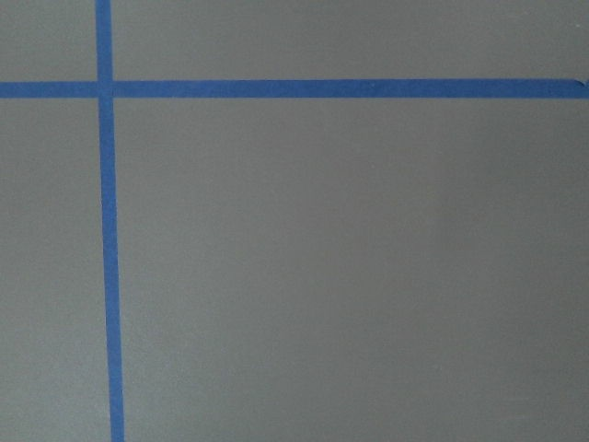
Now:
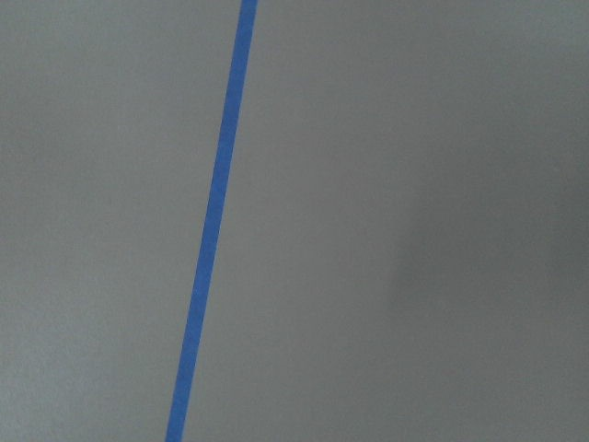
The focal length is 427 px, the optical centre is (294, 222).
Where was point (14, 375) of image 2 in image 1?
out of view
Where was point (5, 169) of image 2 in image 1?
out of view
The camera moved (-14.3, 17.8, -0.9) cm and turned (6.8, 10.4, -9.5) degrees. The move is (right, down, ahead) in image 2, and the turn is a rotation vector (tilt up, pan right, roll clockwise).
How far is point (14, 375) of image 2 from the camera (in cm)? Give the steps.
Same point in image 1: out of view, so can't triangulate
Depth by eye ≈ 25.5 cm
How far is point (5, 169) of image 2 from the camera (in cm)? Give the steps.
Same point in image 1: out of view, so can't triangulate
Depth by eye ≈ 25.1 cm
